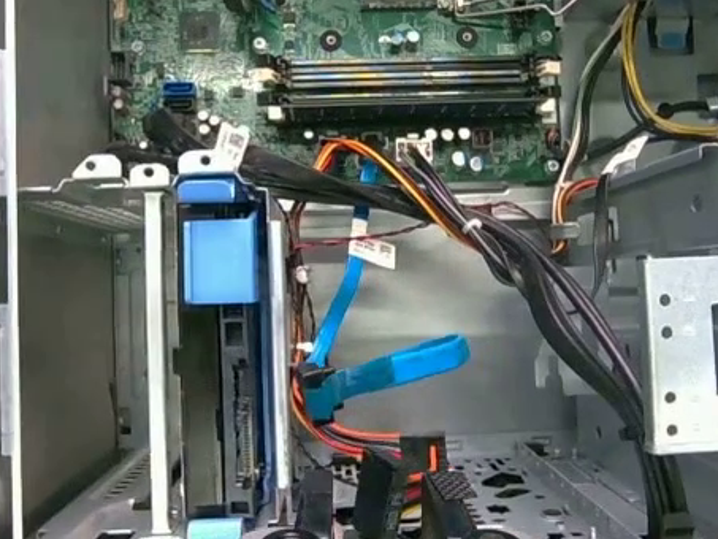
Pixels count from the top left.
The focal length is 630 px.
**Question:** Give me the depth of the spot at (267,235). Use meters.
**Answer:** Its depth is about 0.209 m.

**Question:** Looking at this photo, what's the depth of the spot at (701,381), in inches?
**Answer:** Its depth is about 7.8 in.

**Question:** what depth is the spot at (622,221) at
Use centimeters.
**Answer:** It's 28.4 cm away.

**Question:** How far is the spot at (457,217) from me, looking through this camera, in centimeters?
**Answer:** It's 28.4 cm away.

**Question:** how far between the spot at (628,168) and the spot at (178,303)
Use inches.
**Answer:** Approximately 7.8 in.

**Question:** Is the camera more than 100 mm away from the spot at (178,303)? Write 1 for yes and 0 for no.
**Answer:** 1

